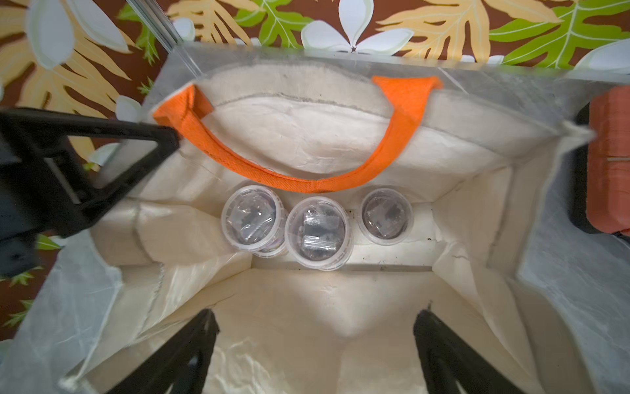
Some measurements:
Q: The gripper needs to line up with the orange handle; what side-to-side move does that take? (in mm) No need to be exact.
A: Just about 98 millimetres left.
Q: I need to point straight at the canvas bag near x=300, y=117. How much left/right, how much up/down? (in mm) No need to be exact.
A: 12 millimetres left and 60 millimetres up.
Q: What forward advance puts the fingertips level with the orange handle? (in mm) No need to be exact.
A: Approximately 105 millimetres.
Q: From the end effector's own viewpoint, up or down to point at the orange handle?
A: Direction: up.
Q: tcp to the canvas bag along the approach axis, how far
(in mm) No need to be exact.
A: About 134 millimetres, forward only.
